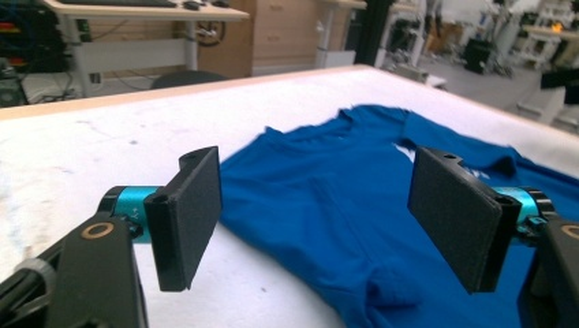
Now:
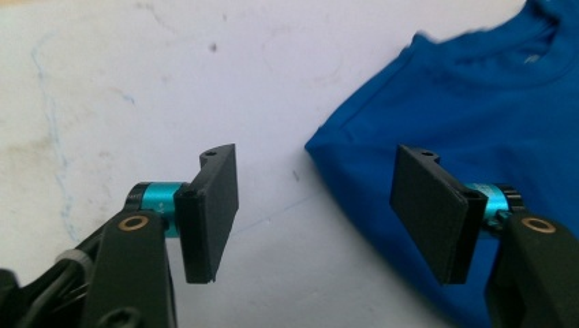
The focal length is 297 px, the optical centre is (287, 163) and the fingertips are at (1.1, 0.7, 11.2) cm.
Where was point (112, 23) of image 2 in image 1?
[58, 132]
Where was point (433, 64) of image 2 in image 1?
[275, 141]
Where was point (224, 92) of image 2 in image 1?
[140, 165]
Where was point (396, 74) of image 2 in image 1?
[251, 147]
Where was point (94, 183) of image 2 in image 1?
[38, 217]
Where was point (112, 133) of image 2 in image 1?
[54, 190]
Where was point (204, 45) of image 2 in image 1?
[126, 141]
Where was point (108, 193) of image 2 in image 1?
[49, 221]
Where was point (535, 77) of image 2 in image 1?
[341, 146]
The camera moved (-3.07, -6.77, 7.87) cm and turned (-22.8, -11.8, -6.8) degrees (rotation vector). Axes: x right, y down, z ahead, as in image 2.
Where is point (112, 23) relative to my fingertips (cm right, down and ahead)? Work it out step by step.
Same point in image 1: (58, 132)
Lens distortion: small
With the camera's turn undone = (58, 132) rotated by (22.8, 11.8, 6.8) degrees = (132, -12)
Parallax in y = -12 - 23 = -35 px
Pixels from centre = -12 - 163 = -175 px
Depth = (focal length * move down - pixels from centre * move ahead) / parallax = (297 * (-6.77) - (-175) * 7.87) / (-35) = (-2010.69 - (-1377.25)) / (-35) = -633.44 / (-35) = 18.1 cm
Right of the camera ~ -10.9 cm
Down from the camera ~ -8.5 cm
From the fingertips = (right, down, depth) - fingertips = (-10.9, -8.5, 18.1) - (1.1, 0.7, 11.2) = (-12.0, -9.2, 6.9) cm
Between the fingers? no
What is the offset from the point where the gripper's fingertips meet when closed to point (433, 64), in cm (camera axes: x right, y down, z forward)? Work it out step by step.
Same point in image 1: (275, 141)
Lens distortion: small
With the camera's turn undone = (275, 141) rotated by (22.8, 11.8, 6.8) degrees = (351, 12)
Parallax in x = 351 - 433 = -82 px
Pixels from centre = 351 - 287 = 64 px
Depth = (focal length * move right - pixels from centre * move ahead) / parallax = (297 * (-3.07) - 64 * 7.87) / (-82) = (-911.79 - 503.68) / (-82) = -1415.47 / (-82) = 17.3 cm
Right of the camera = (x - centre x) * depth / focal length = (433 - 287) * 17.3 / 297 = 8.5 cm
Down from the camera = (y - centre y) * depth / focal length = (64 - 163) * 17.3 / 297 = -5.8 cm
From the fingertips = (right, down, depth) - fingertips = (8.5, -5.8, 17.3) - (1.1, 0.7, 11.2) = (7.4, -6.5, 6.1) cm
Between the fingers? no
